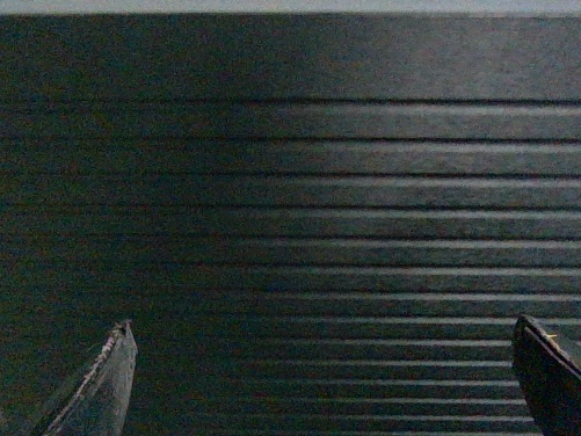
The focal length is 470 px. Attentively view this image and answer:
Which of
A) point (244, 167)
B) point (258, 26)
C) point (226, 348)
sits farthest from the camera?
point (226, 348)

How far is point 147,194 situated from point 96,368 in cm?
22.0

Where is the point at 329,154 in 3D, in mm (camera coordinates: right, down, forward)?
(23, -37, 277)

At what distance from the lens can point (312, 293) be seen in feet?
1.075

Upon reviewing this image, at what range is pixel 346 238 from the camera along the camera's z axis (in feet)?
1.010

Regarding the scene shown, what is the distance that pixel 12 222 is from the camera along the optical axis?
11.86 inches

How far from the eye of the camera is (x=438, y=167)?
0.926 feet

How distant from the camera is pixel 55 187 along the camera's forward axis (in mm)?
289

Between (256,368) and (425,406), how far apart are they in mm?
143

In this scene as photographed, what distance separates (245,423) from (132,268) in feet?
0.568

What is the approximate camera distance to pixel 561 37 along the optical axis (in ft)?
0.798

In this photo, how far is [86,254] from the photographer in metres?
0.313

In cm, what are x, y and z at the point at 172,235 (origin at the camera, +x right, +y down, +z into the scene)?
(-7.7, 1.2, 30.5)

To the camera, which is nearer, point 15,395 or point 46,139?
point 46,139

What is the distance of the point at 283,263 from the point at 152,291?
95mm

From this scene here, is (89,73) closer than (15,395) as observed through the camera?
Yes

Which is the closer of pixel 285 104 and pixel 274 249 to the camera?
pixel 285 104

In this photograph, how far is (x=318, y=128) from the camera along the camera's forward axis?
26.8cm

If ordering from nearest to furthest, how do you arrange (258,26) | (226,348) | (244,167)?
(258,26) → (244,167) → (226,348)

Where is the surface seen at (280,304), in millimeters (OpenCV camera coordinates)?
(-8, 62, 332)

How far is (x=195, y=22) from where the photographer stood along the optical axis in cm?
23.7

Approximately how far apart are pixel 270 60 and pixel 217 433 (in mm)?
314

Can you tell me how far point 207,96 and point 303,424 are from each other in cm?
28.3
